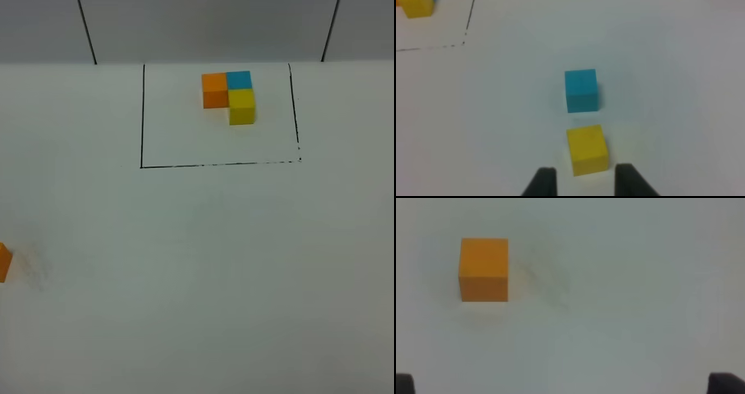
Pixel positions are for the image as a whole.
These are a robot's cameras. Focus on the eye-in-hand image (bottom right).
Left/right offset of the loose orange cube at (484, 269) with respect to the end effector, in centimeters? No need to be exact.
6 centimeters to the left.
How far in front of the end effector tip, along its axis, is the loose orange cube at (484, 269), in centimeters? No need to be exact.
20 centimeters.
